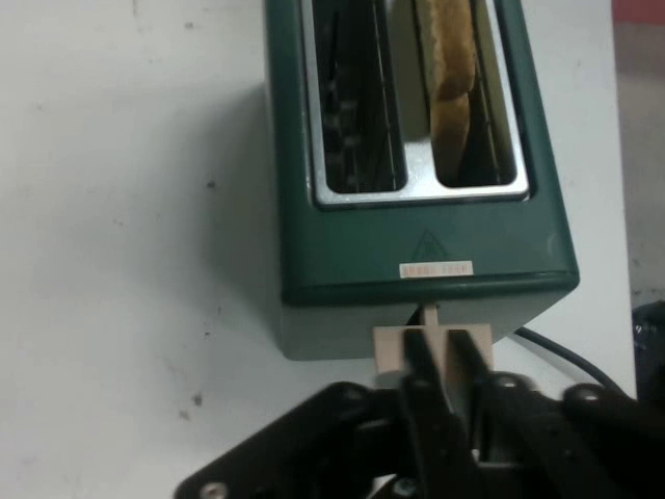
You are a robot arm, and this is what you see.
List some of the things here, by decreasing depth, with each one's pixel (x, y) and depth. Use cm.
- bread slice: [449, 119]; 28.3 cm
- green toaster: [371, 233]; 26.9 cm
- bread slice: [448, 49]; 26.6 cm

